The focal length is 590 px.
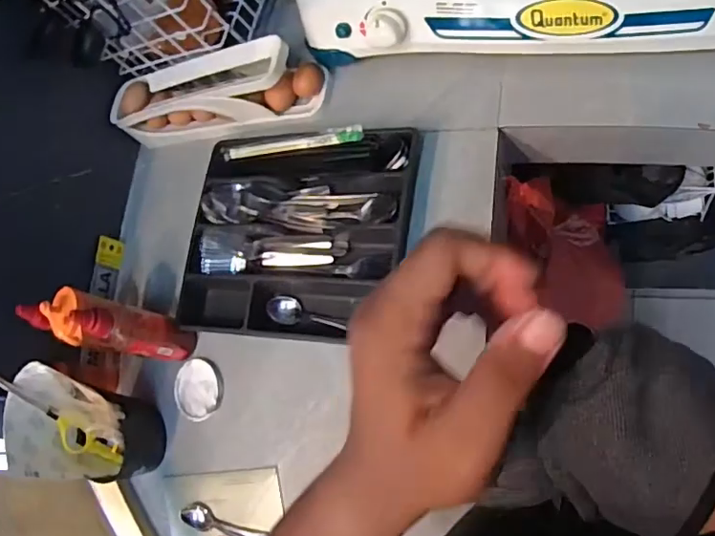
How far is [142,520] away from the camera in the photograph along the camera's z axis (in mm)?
734

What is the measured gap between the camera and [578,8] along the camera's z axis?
584 millimetres

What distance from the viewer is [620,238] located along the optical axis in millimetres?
1269

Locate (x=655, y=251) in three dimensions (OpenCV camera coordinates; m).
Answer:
(0.699, -0.048, 1.266)

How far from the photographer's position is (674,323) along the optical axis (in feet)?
4.34

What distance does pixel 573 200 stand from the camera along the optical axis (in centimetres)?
97.7

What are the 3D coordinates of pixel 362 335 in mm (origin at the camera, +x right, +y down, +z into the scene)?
(2, 27, 236)

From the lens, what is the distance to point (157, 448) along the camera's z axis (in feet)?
2.48

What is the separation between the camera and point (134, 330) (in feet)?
2.22

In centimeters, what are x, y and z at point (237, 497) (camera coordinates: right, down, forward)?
(-16.7, 27.3, 69.0)

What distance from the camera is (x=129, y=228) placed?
2.906 ft

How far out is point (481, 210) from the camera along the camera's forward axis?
0.66 metres
